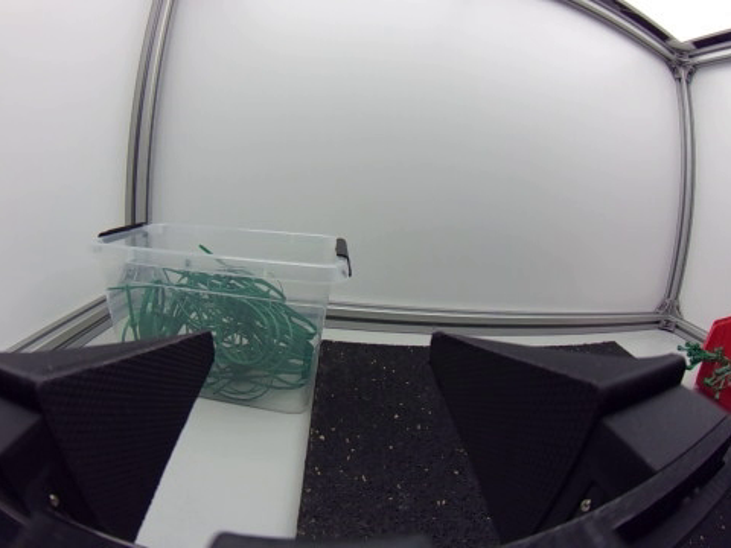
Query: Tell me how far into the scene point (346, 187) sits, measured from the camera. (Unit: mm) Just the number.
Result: 599
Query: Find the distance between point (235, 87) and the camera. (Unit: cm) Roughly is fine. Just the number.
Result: 53
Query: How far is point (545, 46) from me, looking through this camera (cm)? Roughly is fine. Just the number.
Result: 55
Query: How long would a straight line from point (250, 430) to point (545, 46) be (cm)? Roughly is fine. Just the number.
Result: 85
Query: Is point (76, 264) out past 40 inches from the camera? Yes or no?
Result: No
